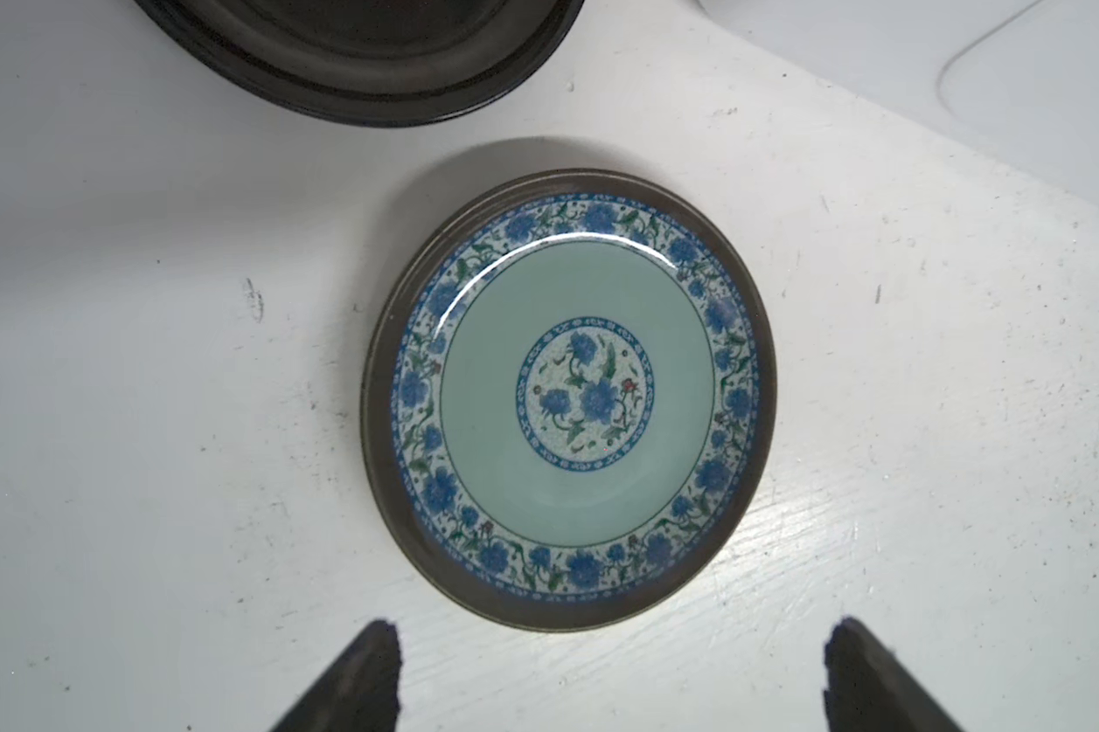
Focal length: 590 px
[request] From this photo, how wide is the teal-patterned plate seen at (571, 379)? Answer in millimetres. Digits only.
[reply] 150
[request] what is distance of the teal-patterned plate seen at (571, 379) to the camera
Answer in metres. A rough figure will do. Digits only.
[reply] 0.22
